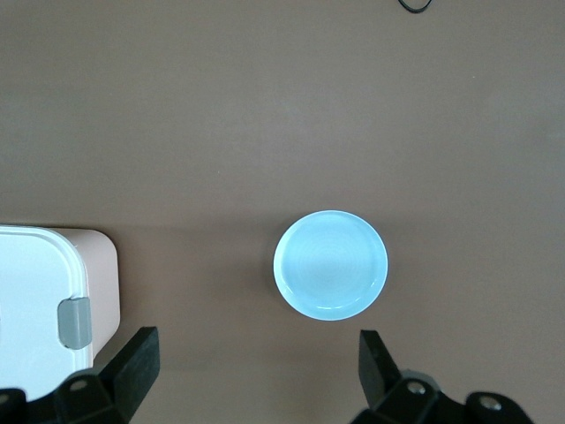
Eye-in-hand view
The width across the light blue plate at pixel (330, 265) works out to 183 millimetres.
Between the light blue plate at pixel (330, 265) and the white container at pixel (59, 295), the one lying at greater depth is the light blue plate.
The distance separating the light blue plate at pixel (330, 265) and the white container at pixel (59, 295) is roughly 386 millimetres.
